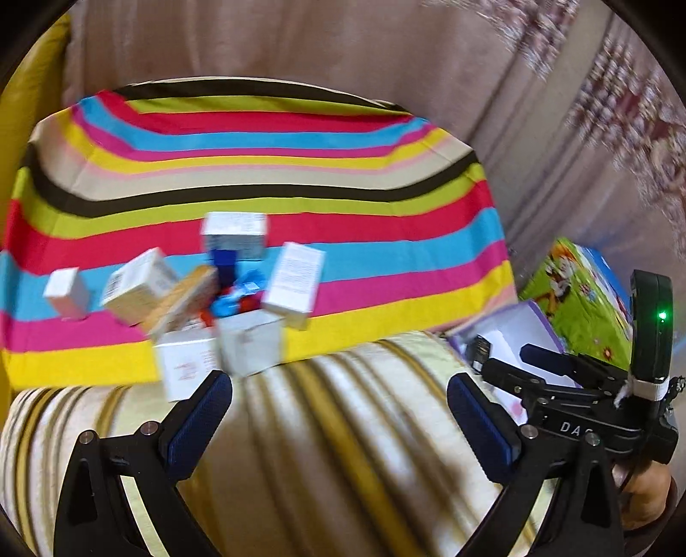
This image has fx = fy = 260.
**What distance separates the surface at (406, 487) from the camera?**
111 mm.

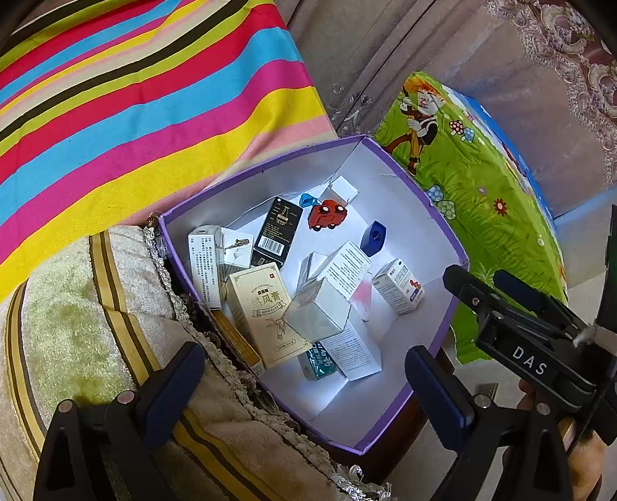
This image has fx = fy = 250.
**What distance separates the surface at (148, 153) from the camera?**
185 mm.

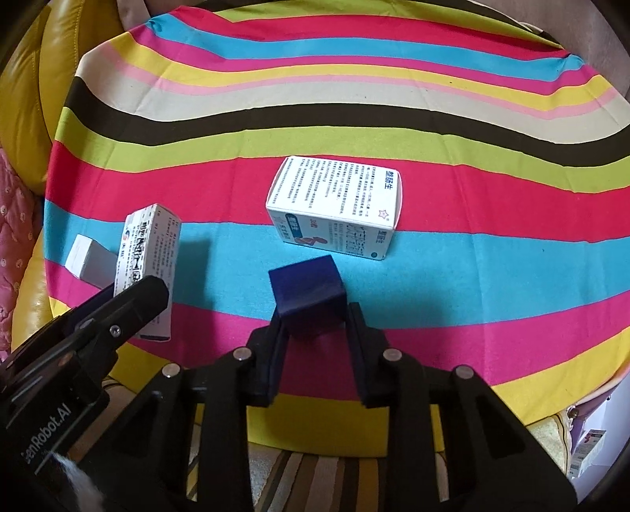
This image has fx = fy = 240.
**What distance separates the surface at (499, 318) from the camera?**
122 mm.

